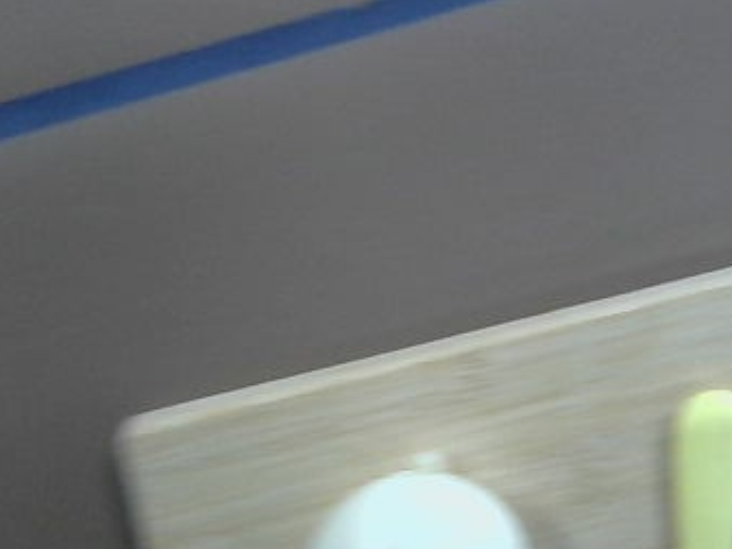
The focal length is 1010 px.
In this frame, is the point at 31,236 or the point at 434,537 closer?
the point at 434,537

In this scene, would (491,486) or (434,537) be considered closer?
(434,537)

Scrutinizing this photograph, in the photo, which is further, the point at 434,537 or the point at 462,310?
the point at 462,310

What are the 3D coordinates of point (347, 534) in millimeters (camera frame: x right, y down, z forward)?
(-5, 68, 269)

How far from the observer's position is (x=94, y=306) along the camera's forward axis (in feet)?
0.973

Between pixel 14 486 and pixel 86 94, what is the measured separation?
4.49 inches

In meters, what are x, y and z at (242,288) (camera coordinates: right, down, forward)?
(-0.035, 0.004, 0.298)

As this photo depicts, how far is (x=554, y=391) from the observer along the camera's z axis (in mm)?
289

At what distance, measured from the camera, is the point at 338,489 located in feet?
0.953

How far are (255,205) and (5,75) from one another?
7.7cm

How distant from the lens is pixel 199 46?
0.289 m

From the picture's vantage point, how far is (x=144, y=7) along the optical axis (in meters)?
0.287

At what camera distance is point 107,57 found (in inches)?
11.34

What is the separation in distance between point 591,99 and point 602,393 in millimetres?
87

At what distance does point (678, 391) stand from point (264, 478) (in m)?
0.121

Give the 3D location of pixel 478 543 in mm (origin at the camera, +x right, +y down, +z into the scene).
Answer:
(29, 70, 265)

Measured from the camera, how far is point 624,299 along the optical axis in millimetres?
292

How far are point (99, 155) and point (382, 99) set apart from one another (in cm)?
8.1

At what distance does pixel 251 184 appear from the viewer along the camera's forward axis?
29.4cm

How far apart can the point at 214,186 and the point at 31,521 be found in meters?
0.110

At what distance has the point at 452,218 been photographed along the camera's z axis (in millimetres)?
298
